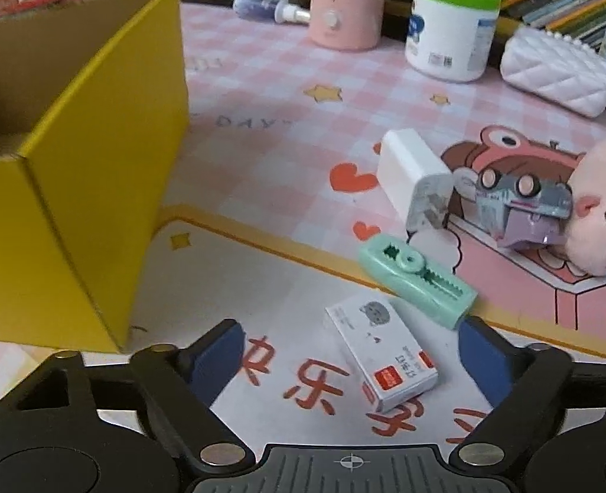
**Question:** Compute the norm of the vector from the surface at (x=556, y=319) to the surface at (x=82, y=227).
**Answer:** 250 mm

**Question:** Camera-to-surface at (x=385, y=203) range?
**Answer:** 291 mm

**Question:** Estimate how far from the lens the surface at (x=82, y=227) is.
**Answer:** 166 mm

**Question:** Tell me if the surface at (x=417, y=341) is farther away than the surface at (x=16, y=88). True or false?
**Answer:** false

**Question:** By what amount is the surface at (x=59, y=75) deeper than the surface at (x=556, y=319)?
**Answer:** 83 mm

